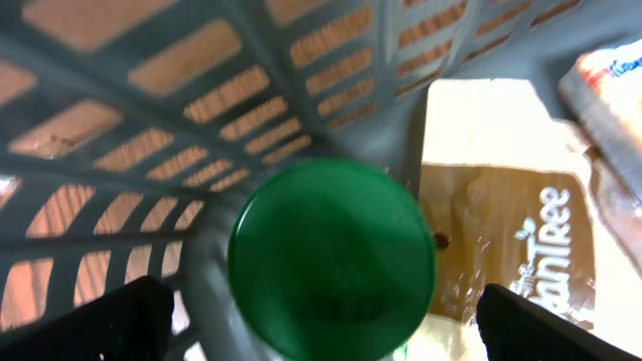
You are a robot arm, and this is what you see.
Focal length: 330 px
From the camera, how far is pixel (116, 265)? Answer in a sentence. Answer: From the lens, pixel (116, 265) is about 138 millimetres away.
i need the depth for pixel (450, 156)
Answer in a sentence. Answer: The depth at pixel (450, 156) is 151 millimetres.
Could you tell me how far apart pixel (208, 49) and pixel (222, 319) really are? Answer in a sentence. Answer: The distance from pixel (208, 49) to pixel (222, 319) is 161 millimetres.
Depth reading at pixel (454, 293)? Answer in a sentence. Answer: Pixel (454, 293) lies at roughly 143 millimetres from the camera.
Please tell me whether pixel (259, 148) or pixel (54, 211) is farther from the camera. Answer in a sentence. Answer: Measured from the camera, the farther of pixel (259, 148) and pixel (54, 211) is pixel (259, 148).
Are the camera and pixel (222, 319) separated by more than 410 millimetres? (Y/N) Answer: N
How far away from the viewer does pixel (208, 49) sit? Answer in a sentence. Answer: The image puts pixel (208, 49) at a depth of 82 millimetres.
